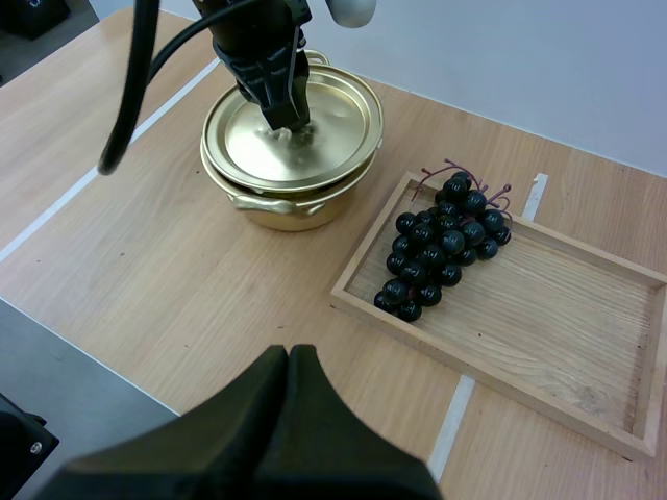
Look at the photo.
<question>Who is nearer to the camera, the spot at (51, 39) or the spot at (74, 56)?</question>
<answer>The spot at (74, 56)</answer>
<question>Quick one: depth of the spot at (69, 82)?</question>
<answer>~539 millimeters</answer>
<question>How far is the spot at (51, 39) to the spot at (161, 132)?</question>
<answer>~1870 millimeters</answer>
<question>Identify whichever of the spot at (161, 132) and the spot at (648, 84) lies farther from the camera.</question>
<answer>The spot at (161, 132)</answer>
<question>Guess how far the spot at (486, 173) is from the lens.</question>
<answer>~451 millimeters</answer>
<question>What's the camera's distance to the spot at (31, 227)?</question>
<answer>~418 millimeters</answer>
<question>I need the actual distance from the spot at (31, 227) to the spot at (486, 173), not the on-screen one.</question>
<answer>~489 millimeters</answer>
